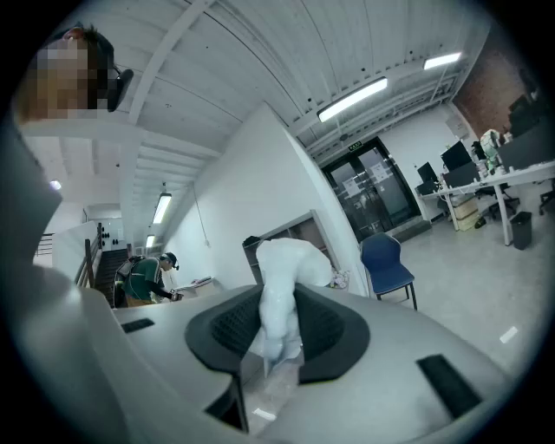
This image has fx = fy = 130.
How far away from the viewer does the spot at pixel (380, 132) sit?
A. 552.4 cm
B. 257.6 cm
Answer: B.
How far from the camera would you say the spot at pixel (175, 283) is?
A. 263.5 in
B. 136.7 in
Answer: B.
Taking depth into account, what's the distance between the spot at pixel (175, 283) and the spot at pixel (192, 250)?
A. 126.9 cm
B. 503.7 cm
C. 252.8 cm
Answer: C.
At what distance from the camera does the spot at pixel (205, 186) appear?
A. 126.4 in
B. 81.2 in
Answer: B.
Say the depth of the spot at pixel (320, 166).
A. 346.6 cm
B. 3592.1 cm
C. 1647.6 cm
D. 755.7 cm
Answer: A.
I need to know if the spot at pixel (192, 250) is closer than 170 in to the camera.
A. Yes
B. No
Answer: A.
